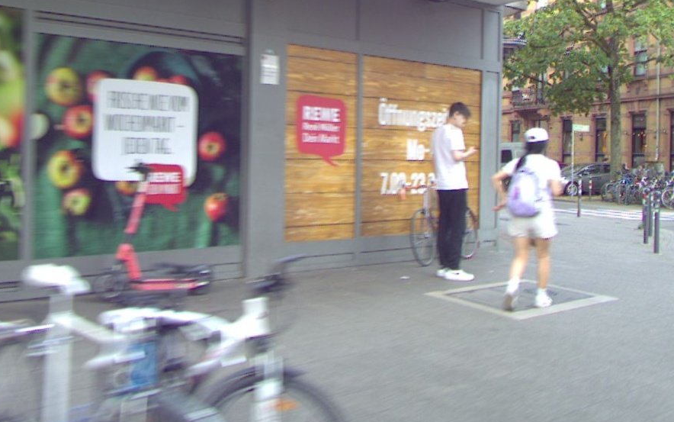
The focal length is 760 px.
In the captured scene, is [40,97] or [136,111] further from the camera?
[136,111]

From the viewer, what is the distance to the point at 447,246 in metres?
8.92

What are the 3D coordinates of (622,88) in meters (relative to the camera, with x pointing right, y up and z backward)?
(11.61, 4.91, -33.09)

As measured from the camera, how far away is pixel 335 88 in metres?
8.84

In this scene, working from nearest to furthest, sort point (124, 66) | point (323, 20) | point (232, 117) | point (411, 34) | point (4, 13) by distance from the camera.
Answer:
point (4, 13) → point (124, 66) → point (232, 117) → point (323, 20) → point (411, 34)

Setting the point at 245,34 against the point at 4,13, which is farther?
the point at 245,34

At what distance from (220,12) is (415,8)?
3.04 metres

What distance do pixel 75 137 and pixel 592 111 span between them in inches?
1272

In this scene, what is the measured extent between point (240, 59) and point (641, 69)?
35.5 m

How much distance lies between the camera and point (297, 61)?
8413 millimetres

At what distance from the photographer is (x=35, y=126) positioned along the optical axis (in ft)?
20.8

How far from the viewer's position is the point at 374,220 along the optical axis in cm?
945

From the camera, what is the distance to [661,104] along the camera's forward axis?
124 feet

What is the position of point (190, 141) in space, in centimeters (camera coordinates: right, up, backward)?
(-148, 67, -750)

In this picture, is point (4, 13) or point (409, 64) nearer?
point (4, 13)

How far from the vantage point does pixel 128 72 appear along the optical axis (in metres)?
6.90

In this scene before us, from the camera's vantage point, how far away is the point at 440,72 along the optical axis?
399 inches

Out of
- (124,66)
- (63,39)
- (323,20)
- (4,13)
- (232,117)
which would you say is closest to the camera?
(4,13)

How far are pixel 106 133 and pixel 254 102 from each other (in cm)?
171

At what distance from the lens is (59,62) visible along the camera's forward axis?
6407 mm

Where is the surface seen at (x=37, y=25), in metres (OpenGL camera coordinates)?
(-2.61, 1.55, -6.25)

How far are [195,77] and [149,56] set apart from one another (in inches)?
21.7

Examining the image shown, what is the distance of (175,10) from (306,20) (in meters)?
1.75
